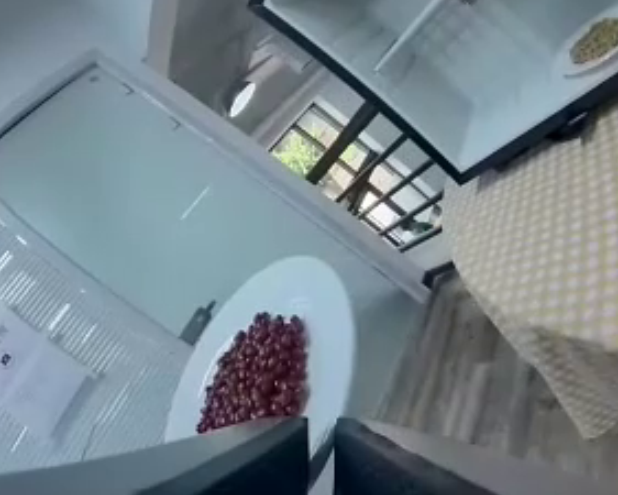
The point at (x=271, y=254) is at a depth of 1630 millimetres.
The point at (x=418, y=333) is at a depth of 1674 millimetres.
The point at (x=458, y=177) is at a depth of 530 millimetres.
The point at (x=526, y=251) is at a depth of 364 millimetres.
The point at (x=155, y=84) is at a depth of 1620 millimetres.
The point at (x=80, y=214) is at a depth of 1305 millimetres.
